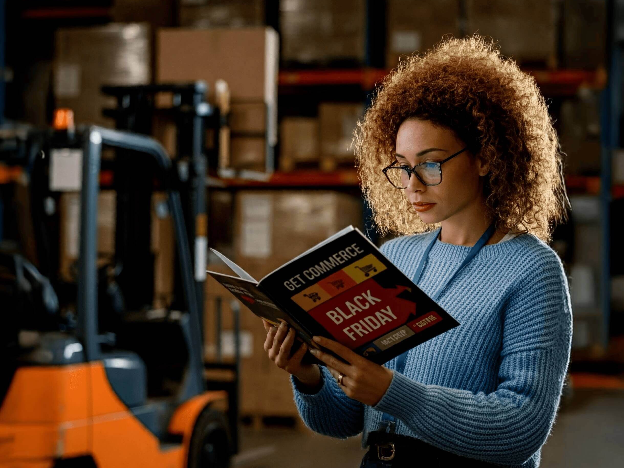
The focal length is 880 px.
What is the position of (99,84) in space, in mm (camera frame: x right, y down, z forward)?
(-1551, -1094, 6459)

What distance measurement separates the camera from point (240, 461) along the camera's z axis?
5102 millimetres

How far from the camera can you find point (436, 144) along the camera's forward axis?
61.8 inches

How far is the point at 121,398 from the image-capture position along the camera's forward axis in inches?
142

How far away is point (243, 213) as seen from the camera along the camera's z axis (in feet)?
20.8

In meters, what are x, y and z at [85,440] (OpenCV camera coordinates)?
(-0.86, 0.78, 3.34)

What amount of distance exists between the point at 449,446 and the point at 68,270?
3.40 metres

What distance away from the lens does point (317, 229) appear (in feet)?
20.3

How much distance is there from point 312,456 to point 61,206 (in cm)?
256

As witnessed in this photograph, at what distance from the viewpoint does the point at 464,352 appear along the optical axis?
1.50m

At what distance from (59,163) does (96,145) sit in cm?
15

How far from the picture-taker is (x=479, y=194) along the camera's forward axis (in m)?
1.62

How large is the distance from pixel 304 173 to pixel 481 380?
522 centimetres

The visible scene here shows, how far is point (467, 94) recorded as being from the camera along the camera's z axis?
159cm

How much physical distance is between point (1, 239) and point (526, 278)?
6.47 m

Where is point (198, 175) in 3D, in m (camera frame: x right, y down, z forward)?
(-0.62, -0.32, 4.79)

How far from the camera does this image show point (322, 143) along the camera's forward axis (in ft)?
22.0

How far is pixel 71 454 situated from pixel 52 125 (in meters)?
4.79

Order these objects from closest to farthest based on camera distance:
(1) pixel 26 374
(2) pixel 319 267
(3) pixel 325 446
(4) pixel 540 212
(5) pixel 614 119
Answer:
(2) pixel 319 267 → (4) pixel 540 212 → (1) pixel 26 374 → (3) pixel 325 446 → (5) pixel 614 119

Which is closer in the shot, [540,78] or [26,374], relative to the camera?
[26,374]

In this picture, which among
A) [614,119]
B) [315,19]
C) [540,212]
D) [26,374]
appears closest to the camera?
[540,212]

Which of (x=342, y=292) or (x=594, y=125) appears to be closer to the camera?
(x=342, y=292)

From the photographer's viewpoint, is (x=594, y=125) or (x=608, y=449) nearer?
(x=608, y=449)
